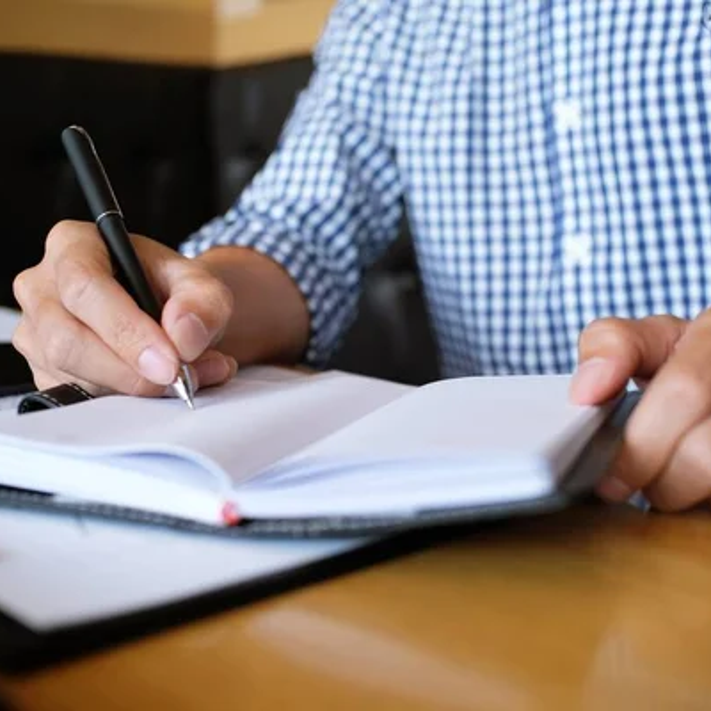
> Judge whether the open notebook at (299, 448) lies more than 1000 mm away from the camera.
nope
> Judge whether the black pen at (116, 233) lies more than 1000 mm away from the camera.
nope
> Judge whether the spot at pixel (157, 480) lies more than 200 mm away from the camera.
yep
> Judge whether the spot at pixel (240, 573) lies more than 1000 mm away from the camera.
nope
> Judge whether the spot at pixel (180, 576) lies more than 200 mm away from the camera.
yep
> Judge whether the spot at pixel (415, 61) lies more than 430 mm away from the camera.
yep
